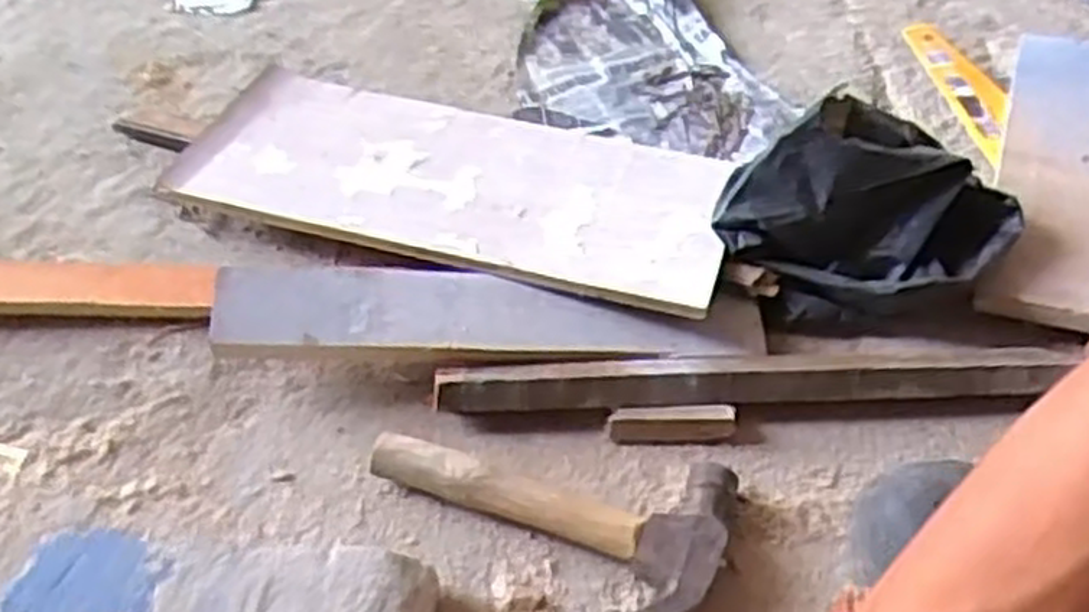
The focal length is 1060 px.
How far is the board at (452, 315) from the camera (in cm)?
69.0
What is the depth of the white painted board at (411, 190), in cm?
78.1
